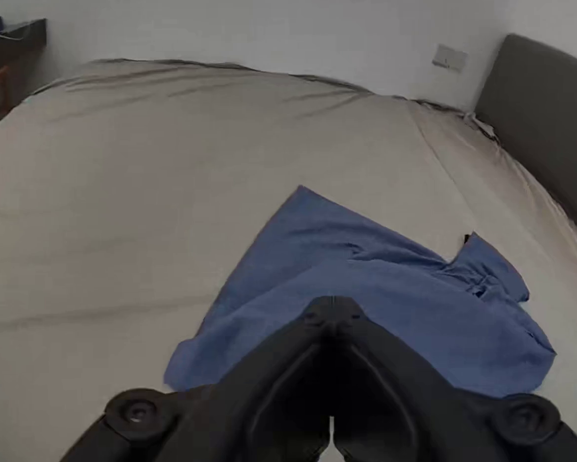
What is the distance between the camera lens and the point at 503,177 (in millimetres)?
739

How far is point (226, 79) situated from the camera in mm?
930

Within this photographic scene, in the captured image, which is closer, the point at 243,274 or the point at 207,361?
the point at 207,361

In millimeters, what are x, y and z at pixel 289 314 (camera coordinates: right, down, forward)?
(-1, 109, 360)

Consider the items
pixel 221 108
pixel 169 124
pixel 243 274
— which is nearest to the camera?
pixel 243 274

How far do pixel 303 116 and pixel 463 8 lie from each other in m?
0.933

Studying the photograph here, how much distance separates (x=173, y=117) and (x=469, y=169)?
0.890m

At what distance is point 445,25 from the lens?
33.83 inches

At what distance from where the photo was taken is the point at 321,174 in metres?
0.603

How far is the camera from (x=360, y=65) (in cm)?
104.0

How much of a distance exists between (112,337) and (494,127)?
4.899ft

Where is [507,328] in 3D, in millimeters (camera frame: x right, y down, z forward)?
(335, 175, 343)

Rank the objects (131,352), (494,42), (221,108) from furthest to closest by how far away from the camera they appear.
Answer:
(494,42) → (221,108) → (131,352)

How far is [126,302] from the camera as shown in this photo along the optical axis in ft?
1.130

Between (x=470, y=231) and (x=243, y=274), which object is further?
(x=470, y=231)

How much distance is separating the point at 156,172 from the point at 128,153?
10.5cm

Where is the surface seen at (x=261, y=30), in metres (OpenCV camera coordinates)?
(-0.139, -0.789, 0.933)

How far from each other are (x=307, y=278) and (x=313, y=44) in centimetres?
100.6

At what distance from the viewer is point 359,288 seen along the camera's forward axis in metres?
0.391

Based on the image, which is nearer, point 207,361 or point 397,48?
point 207,361

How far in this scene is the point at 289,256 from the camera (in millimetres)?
442

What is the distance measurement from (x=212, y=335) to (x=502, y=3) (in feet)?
5.276

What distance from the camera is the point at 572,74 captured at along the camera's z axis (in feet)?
1.728
